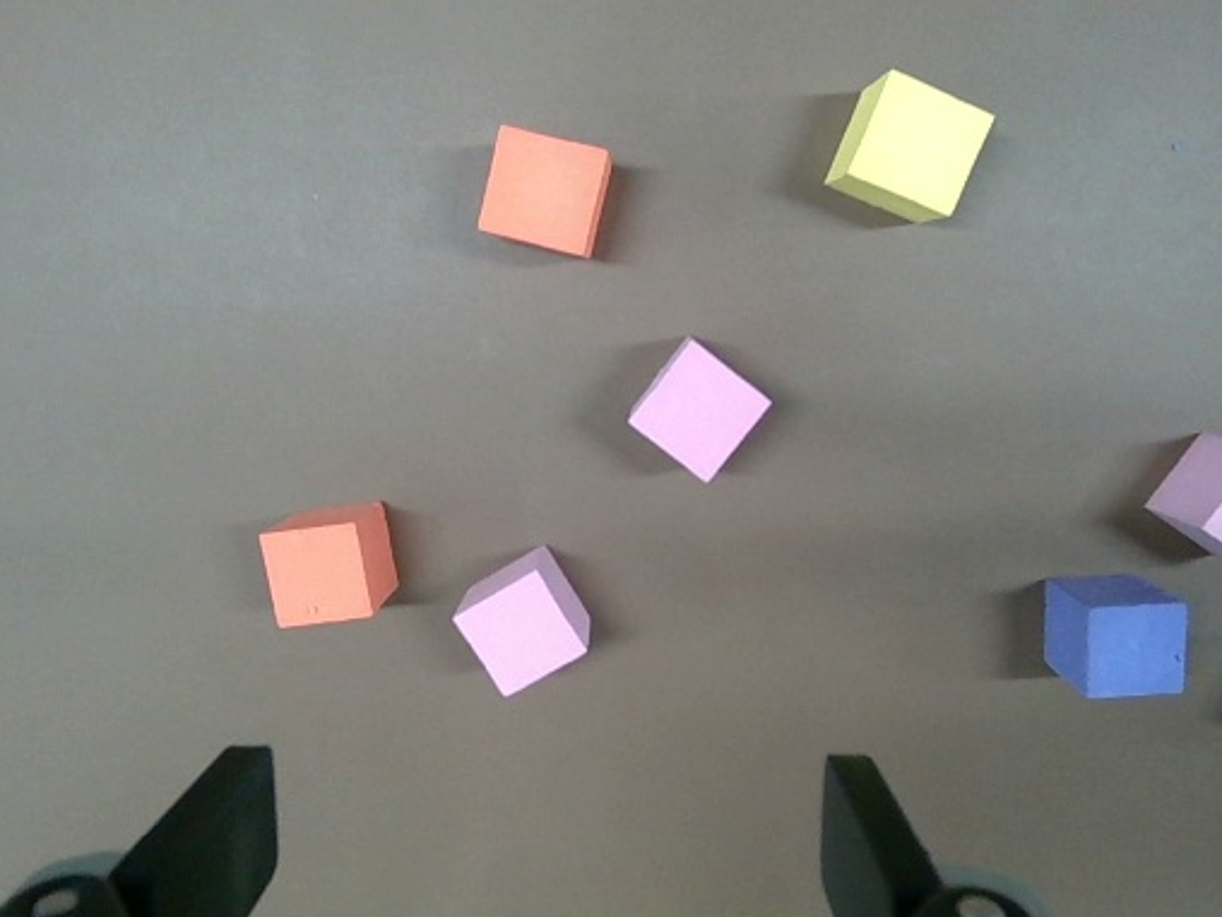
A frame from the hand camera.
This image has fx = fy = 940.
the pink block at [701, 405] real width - 61 millimeters
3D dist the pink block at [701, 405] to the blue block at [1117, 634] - 290 millimeters
